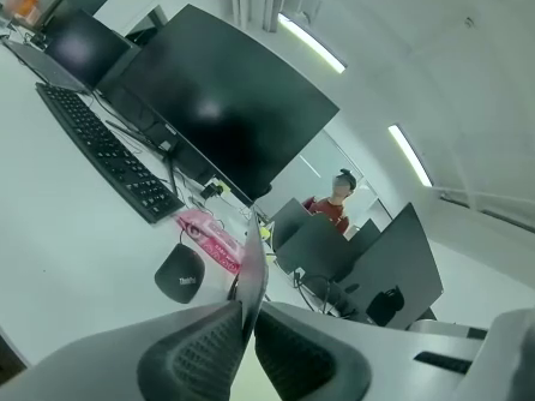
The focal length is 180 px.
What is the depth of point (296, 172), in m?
3.297
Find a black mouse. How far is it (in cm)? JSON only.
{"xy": [181, 273], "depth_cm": 20.3}
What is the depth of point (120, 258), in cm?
17.3
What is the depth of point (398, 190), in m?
3.423
